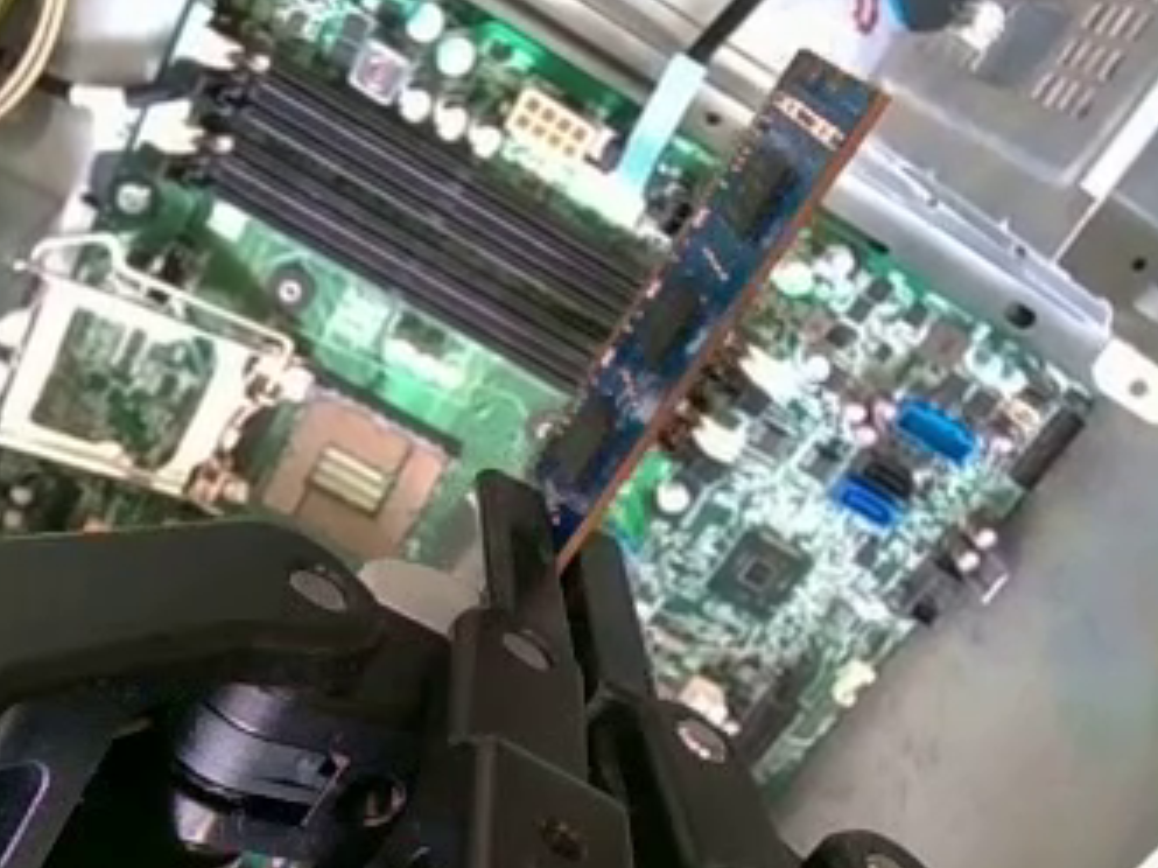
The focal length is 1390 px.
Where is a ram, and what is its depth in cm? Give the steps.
Location: (704, 306)
Edges: (551, 499), (843, 76)
Span in the image = sqrt((843 - 551)^2 + (499 - 76)^2) = 514 px
Physical span: about 5.7 cm
Distance = focal length * physical span / span in the image = 1390 * 5.7 / 514 = 15.4 cm
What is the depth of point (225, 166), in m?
0.33
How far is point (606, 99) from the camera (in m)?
0.32
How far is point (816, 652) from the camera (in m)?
0.39
